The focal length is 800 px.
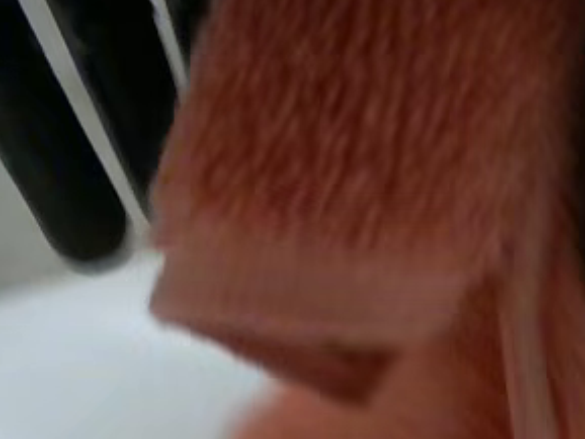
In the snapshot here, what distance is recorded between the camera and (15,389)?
0.392m

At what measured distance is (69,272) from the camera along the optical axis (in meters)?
0.692

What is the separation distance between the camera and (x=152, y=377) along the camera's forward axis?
1.238 feet

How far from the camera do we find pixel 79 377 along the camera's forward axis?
0.395 meters

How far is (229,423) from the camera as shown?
0.308 metres

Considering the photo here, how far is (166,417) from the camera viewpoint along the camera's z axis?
1.067ft
